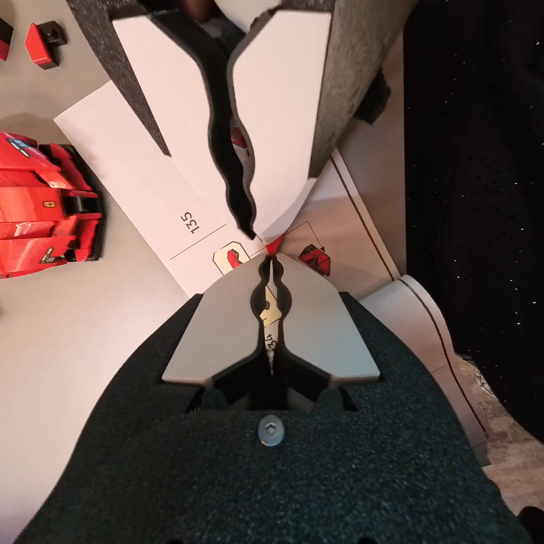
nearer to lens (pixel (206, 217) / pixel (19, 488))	pixel (206, 217)
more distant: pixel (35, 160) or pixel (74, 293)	pixel (74, 293)
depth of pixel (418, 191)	5.8 in
